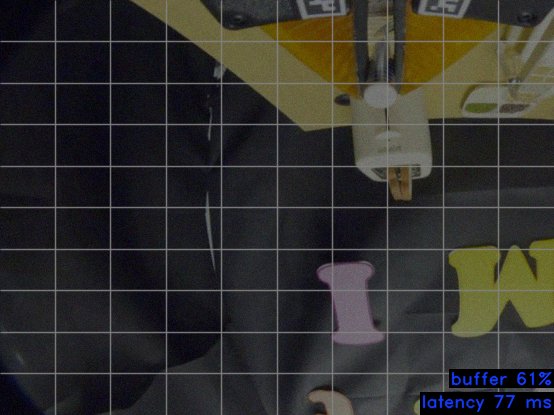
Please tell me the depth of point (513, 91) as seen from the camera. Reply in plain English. In this image, the depth of point (513, 91) is roughly 24.9 cm.
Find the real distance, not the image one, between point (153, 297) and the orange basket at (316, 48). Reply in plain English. The estimated distance from the orange basket at (316, 48) to point (153, 297) is 75.2 cm.
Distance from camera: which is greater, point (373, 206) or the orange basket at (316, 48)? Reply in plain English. Given point (373, 206) and the orange basket at (316, 48), the farther one from the lens is point (373, 206).
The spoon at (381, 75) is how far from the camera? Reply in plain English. The z-distance from the camera to the spoon at (381, 75) is 10.8 cm.
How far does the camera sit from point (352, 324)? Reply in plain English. From where the picture was taken, point (352, 324) is about 77.7 cm away.
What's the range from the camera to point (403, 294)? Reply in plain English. The camera is separated from point (403, 294) by 71.5 cm.
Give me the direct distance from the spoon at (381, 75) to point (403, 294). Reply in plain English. A straight line from the spoon at (381, 75) to point (403, 294) would be 76.4 cm long.
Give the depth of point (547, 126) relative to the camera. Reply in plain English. The camera sees point (547, 126) at a depth of 47.8 cm.
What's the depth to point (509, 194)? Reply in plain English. The camera sees point (509, 194) at a depth of 55.7 cm.
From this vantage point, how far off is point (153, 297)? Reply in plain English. Relative to the camera, point (153, 297) sits at a depth of 66.9 cm.
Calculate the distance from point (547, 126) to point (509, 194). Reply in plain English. The direct distance between point (547, 126) and point (509, 194) works out to 26.2 cm.
